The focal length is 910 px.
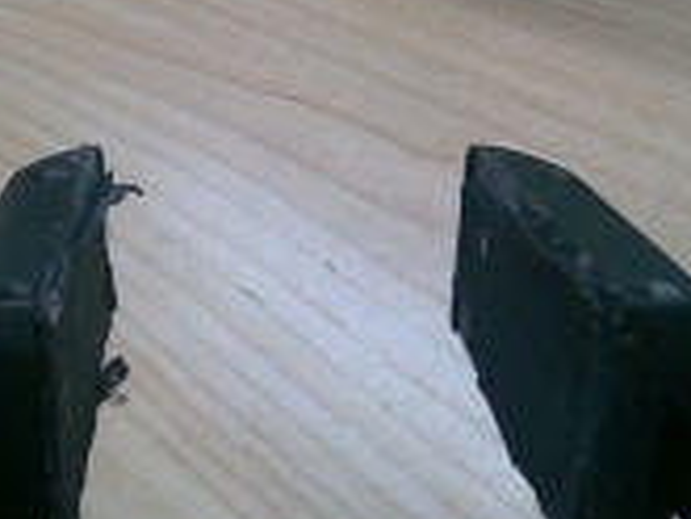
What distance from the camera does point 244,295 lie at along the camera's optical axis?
18.8 centimetres

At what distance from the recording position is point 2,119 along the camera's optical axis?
22.4 cm

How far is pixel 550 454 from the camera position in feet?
0.293

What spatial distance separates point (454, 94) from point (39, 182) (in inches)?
5.00

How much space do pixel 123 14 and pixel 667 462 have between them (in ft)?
0.632

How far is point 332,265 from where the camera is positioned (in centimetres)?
18.8

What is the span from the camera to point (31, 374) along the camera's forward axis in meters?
0.071

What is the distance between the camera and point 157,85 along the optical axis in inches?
8.64

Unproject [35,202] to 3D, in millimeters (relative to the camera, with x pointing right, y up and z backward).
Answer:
(-31, 6, -87)

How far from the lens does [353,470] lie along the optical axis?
0.168 m

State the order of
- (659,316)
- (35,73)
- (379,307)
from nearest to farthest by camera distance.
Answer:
(659,316) < (379,307) < (35,73)

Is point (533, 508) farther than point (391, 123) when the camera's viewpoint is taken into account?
No

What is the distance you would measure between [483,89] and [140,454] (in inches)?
4.15

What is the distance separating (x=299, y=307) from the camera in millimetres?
184

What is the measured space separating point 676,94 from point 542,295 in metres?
0.122

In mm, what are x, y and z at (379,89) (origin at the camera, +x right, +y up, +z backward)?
(7, 39, -207)

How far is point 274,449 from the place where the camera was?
17.2cm

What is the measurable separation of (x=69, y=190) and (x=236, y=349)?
0.096 meters

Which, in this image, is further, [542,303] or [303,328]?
[303,328]

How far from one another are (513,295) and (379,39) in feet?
0.428

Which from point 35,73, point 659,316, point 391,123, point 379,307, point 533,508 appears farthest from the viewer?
point 35,73

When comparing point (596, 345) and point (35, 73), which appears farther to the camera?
point (35, 73)

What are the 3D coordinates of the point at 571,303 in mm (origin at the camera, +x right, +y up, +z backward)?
(19, -4, -83)
